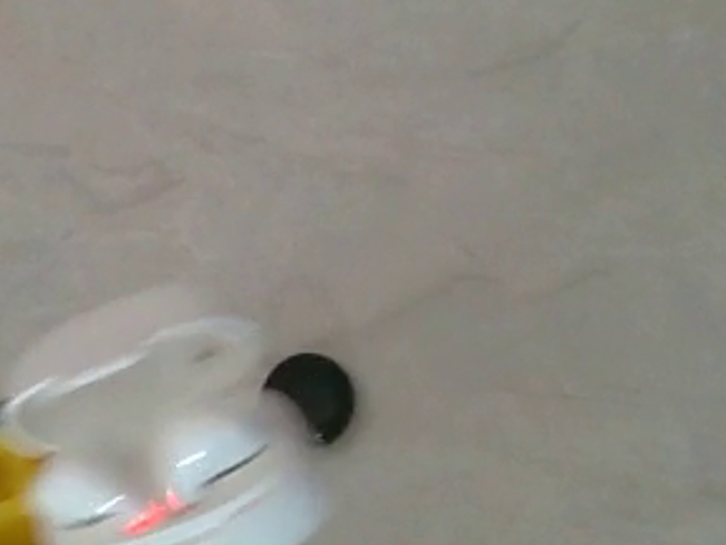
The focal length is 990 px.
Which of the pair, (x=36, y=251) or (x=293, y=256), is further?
(x=36, y=251)

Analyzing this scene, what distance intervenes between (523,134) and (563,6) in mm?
80

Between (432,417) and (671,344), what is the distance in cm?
11.2

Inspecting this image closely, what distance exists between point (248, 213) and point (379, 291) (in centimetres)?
9.9

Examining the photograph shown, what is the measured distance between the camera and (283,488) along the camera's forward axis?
15.6 cm

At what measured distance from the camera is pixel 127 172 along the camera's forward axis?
0.62 m

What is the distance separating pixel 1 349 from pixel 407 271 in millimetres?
266

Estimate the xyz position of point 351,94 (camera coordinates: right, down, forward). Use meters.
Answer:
(-0.008, -0.104, 0.585)

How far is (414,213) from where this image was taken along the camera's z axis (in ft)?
1.78

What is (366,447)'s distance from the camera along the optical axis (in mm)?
501

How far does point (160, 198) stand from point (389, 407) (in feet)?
0.67

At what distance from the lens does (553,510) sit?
462 millimetres

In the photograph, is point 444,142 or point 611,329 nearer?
point 611,329

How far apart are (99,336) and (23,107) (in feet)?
1.89

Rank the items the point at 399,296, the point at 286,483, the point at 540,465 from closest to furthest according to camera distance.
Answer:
the point at 286,483 → the point at 540,465 → the point at 399,296

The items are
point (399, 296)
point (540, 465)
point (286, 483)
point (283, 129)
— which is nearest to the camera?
point (286, 483)

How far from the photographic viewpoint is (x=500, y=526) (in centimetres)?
46.6

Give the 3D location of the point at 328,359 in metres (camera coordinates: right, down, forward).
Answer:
(-0.019, 0.044, 0.507)

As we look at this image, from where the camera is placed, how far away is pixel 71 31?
69.3 cm

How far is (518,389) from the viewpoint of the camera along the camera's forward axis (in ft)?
1.60

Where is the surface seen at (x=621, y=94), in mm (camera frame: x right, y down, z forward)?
(128, -91, 528)

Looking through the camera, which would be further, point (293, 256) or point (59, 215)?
point (59, 215)

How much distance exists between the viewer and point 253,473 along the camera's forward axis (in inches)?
6.02
